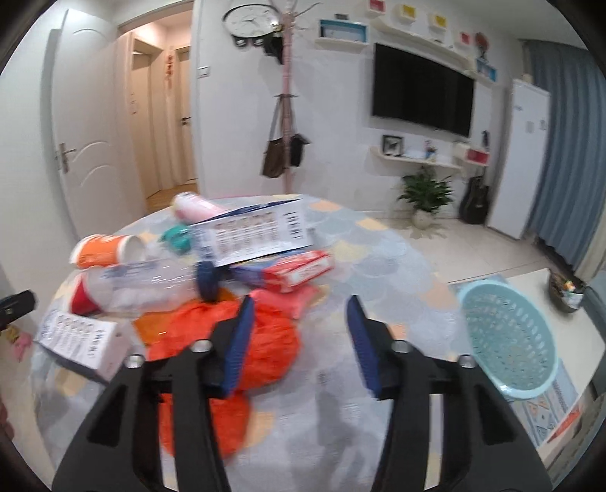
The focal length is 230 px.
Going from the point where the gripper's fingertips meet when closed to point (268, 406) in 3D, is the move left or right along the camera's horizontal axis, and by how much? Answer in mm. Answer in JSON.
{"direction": "left", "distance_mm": 27}

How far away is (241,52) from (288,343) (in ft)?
5.929

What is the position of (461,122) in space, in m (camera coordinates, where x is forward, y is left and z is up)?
(1.500, -1.416, 1.101)

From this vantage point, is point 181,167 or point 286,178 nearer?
point 286,178

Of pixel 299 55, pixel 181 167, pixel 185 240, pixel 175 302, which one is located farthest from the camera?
pixel 181 167

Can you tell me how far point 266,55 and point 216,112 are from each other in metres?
0.552

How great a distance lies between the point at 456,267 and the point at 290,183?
1351mm

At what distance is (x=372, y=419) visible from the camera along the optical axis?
0.431 feet

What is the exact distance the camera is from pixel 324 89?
1.396 metres

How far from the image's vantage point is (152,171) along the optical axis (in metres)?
2.508

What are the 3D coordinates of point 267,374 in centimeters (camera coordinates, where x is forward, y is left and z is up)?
(14.5, 2.5, -9.0)

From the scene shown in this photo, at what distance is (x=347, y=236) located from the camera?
354 mm

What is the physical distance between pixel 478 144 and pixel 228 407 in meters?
2.628

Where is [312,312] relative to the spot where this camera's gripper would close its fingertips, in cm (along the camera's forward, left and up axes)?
(10.0, -0.9, -3.0)

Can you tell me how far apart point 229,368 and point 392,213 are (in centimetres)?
206.5

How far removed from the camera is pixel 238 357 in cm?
8.3

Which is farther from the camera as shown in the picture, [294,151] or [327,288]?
[294,151]

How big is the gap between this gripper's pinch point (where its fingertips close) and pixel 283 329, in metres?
0.059

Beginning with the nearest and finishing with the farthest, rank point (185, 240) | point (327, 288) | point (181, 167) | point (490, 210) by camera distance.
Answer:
point (327, 288), point (185, 240), point (490, 210), point (181, 167)

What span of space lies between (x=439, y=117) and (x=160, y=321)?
2155 millimetres

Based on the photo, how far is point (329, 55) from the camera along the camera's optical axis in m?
1.259

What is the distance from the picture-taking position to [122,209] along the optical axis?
1527mm

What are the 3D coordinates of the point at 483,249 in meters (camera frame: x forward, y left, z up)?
(1.656, -1.647, -0.033)

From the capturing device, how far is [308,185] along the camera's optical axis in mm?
1748

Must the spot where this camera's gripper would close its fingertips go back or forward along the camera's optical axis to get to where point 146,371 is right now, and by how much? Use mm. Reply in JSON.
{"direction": "back", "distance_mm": 70}

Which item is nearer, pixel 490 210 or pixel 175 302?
pixel 175 302

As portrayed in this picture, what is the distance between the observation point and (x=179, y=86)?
2212 millimetres
